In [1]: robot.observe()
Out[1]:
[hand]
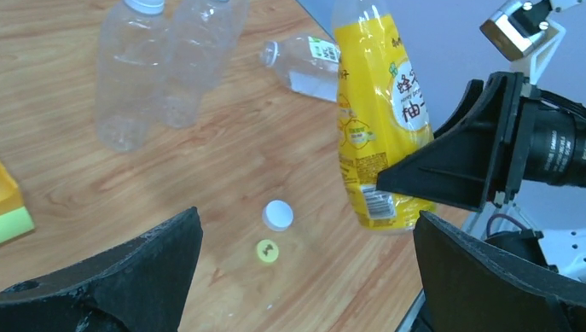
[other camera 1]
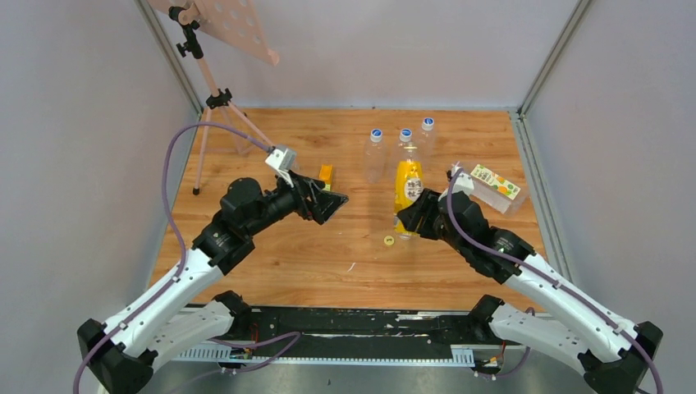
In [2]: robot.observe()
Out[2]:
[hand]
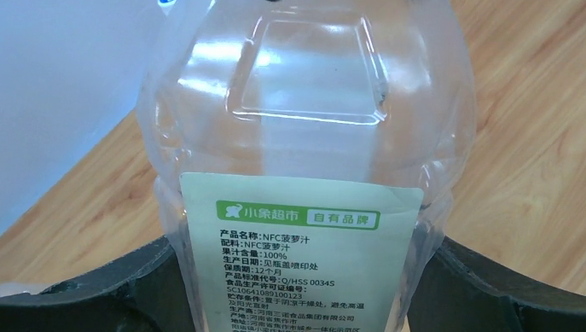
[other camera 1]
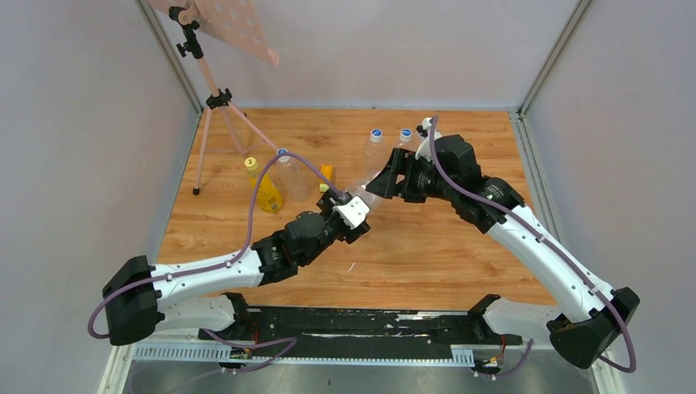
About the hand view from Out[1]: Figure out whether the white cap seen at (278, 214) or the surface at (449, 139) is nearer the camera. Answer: The surface at (449, 139).
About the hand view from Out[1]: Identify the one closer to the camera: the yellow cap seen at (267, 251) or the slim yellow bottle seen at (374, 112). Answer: The slim yellow bottle.
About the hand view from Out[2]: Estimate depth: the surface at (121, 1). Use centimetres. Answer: Approx. 55.0 cm.
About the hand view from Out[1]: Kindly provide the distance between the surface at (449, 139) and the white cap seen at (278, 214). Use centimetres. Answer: Approx. 26.4 cm.
